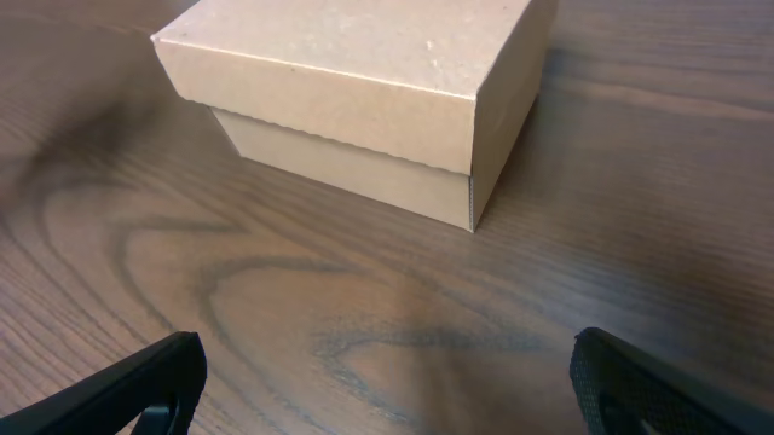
Prompt: how far sideways is the container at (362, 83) from the tool tip
Tell me briefly.
Response: It's 10 millimeters left.

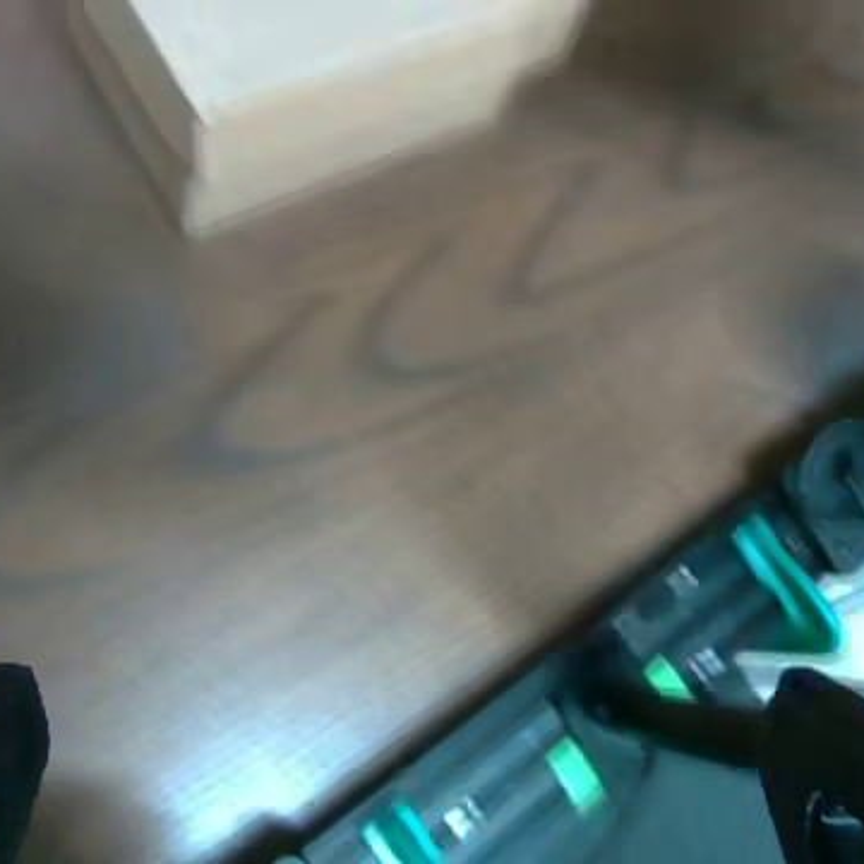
Prompt: how far sideways is the container at (320, 87) from the tool tip
Tell me briefly.
Response: It's 31 millimeters left.

